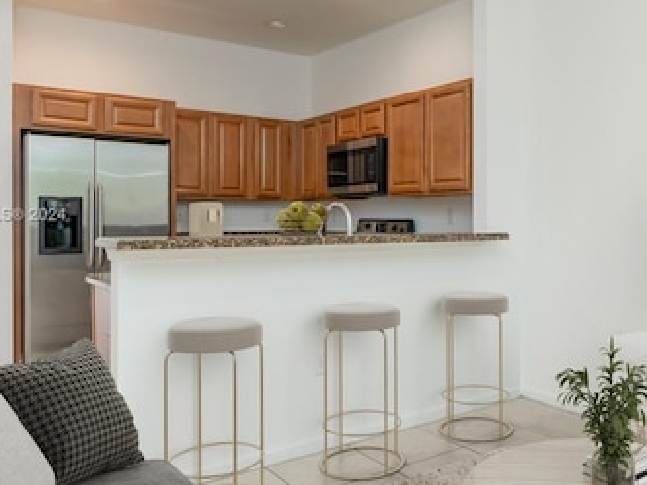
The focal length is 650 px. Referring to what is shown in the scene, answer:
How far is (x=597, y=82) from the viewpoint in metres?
3.69

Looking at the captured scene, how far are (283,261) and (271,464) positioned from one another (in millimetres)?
1002

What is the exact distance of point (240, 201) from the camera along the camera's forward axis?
6575 millimetres

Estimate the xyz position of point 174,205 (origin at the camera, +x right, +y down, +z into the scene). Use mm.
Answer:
(-1147, -303, 5492)

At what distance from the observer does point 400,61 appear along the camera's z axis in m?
5.45

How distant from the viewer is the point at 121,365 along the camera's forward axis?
120 inches

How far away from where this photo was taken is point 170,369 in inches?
125

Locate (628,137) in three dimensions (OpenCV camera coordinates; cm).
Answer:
(176, -61, 351)

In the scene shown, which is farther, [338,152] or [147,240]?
[338,152]

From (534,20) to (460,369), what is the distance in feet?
7.67

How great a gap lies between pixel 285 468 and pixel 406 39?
11.8 ft

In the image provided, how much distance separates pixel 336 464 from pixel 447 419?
2.92 feet

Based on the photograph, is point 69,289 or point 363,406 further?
point 69,289

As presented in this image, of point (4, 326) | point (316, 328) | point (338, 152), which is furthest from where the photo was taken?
point (338, 152)

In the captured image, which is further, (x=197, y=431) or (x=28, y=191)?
(x=28, y=191)

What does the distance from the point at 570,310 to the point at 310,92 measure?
384 cm

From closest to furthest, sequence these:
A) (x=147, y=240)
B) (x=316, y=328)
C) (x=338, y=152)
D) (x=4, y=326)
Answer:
(x=147, y=240), (x=316, y=328), (x=4, y=326), (x=338, y=152)

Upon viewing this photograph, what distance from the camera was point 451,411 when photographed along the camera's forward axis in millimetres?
3869

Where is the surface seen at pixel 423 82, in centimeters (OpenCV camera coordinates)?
(82, -130, 519)

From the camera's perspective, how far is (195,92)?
6.18m

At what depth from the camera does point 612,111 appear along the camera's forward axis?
3597 mm

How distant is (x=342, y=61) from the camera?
6229 mm

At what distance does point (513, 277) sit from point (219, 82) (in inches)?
138
